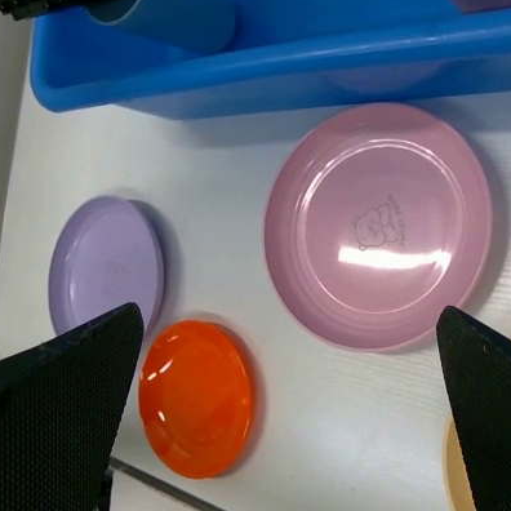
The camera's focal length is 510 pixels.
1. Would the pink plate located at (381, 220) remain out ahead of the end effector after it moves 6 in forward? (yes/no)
yes
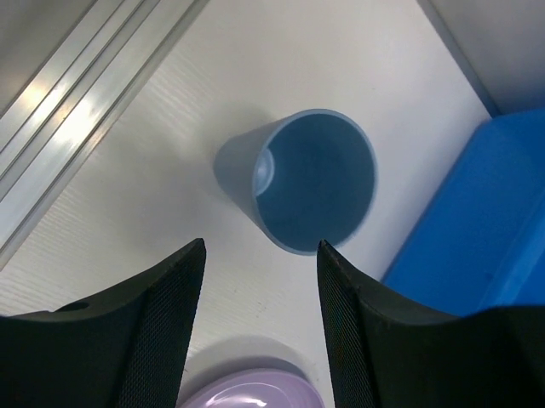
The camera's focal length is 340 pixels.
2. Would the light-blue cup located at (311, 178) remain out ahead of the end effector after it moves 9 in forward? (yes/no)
no
